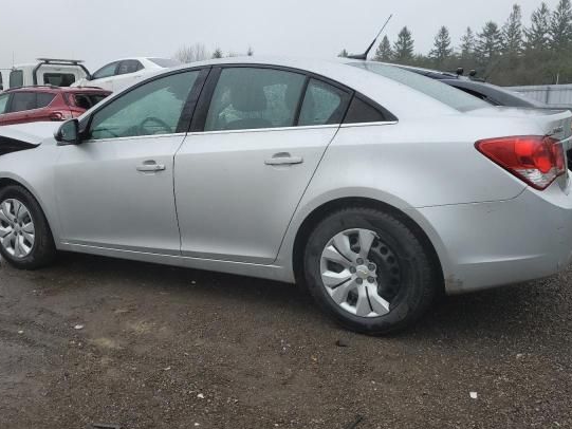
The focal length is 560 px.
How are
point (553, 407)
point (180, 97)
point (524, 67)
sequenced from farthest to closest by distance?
point (524, 67)
point (180, 97)
point (553, 407)

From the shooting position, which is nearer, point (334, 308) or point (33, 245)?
point (334, 308)

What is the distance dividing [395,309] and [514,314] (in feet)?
2.92

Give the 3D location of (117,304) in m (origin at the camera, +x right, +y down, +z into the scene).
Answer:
(-1.11, 0.59, 3.68)

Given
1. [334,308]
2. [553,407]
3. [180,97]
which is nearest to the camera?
[553,407]

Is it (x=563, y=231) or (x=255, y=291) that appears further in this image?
(x=255, y=291)

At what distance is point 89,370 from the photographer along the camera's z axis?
281cm

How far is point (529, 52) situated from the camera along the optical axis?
5475 cm

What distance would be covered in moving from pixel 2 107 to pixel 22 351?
9634 mm

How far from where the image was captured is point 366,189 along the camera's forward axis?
114 inches

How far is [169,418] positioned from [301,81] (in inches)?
77.6

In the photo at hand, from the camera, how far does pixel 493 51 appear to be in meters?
66.1

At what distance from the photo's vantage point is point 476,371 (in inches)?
107

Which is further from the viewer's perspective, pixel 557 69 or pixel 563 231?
pixel 557 69

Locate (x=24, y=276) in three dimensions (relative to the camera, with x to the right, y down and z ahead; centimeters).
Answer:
(-199, 47, 426)

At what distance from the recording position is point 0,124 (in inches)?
436

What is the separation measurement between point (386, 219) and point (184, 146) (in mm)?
1395

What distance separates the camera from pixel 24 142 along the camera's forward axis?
4378 mm

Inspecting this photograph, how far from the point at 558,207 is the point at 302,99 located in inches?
58.6

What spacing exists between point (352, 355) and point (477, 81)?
4.71 meters

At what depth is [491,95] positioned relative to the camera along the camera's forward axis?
19.3 ft

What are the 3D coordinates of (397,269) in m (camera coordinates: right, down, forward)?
(0.59, 0.29, 2.95)

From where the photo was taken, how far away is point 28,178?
419cm
